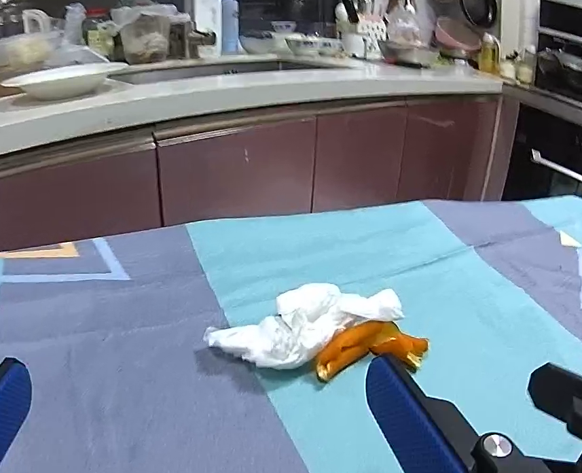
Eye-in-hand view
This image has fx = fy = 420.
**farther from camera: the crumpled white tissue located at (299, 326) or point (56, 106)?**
point (56, 106)

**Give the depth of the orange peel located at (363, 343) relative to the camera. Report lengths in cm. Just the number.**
25.5

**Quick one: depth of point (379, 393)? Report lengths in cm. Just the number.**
11.1

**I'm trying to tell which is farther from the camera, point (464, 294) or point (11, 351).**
point (464, 294)

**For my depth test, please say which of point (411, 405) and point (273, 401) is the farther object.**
point (273, 401)

